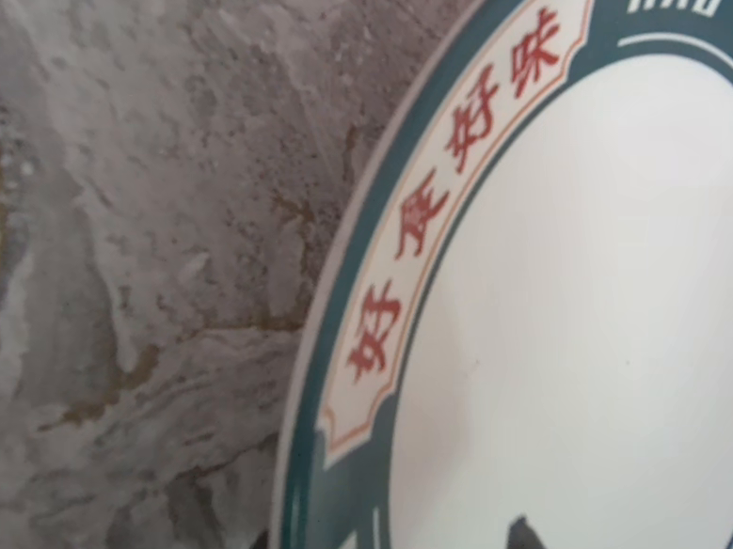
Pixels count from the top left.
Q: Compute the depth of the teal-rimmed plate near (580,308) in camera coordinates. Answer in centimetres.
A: around 12.1 centimetres
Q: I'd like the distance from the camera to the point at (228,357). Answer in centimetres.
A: around 9.9 centimetres
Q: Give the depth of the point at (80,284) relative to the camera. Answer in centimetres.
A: around 8.6 centimetres
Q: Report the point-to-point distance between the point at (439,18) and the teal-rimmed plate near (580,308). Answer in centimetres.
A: around 5.8 centimetres
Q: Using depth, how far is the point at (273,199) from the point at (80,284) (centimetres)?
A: around 2.8 centimetres
